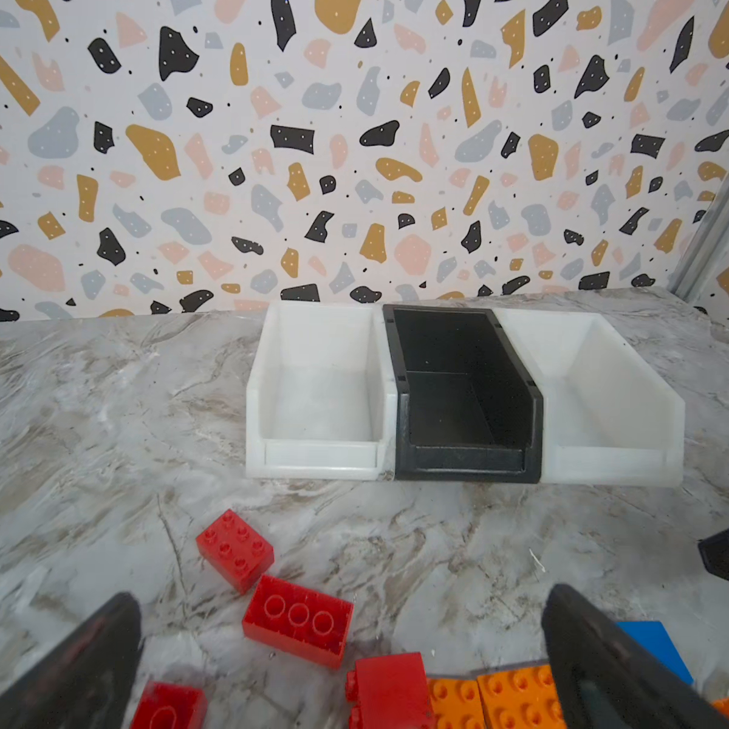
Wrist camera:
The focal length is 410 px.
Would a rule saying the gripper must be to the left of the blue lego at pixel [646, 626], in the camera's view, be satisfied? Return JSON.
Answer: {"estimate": "yes"}
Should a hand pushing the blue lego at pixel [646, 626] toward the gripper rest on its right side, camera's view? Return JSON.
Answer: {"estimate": "yes"}
